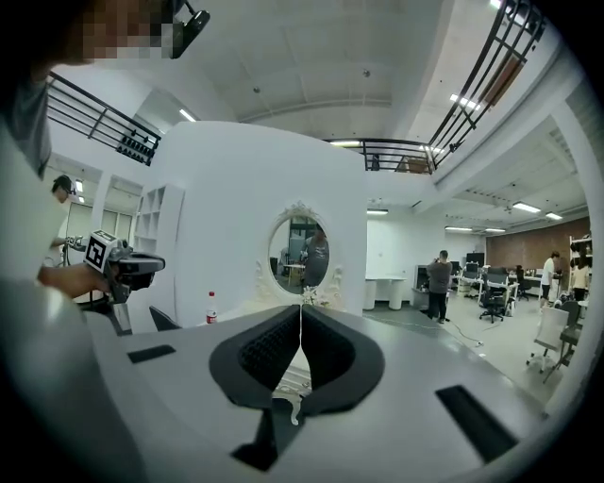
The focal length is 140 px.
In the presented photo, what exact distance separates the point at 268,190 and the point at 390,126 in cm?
501.1

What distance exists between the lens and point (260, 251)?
39.37 inches

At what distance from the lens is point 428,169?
208.1cm

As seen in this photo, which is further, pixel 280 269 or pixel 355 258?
pixel 280 269

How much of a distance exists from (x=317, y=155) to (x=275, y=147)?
0.37 metres

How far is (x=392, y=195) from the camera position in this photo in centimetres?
232.6

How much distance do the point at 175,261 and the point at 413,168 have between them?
13.164 feet

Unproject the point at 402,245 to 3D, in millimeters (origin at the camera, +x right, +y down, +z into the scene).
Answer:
(2415, 182, 3023)

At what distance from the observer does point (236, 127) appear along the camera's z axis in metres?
1.19

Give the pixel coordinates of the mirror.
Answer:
[299, 253]

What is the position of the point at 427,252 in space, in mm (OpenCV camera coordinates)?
(3120, 352, 2860)

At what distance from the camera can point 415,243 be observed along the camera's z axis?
2.96m

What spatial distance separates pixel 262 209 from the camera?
1016mm

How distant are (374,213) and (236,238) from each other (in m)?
3.11

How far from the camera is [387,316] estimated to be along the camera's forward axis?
95.82 inches

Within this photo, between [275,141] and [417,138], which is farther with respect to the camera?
[417,138]

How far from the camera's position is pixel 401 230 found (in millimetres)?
3066
